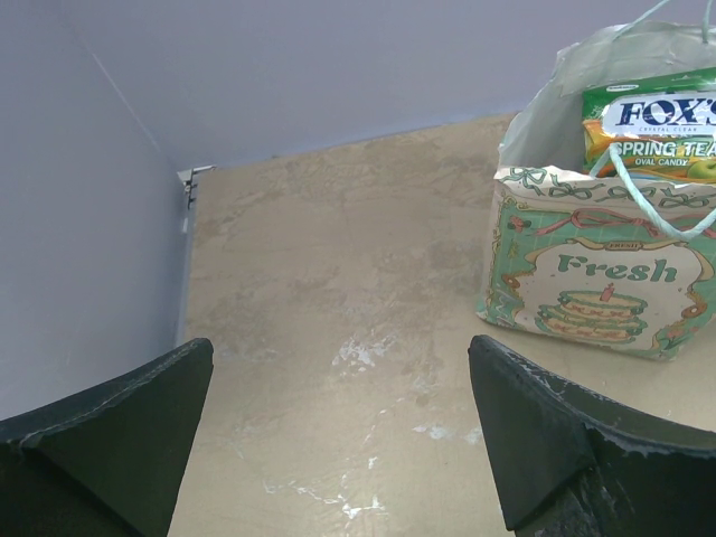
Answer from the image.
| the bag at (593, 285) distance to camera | 35.6 cm. |
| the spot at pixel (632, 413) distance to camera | 8.2 cm. |
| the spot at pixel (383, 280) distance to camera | 55.0 cm. |
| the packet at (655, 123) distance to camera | 34.5 cm. |
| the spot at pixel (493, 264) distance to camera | 39.8 cm. |
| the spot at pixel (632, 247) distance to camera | 31.7 cm. |
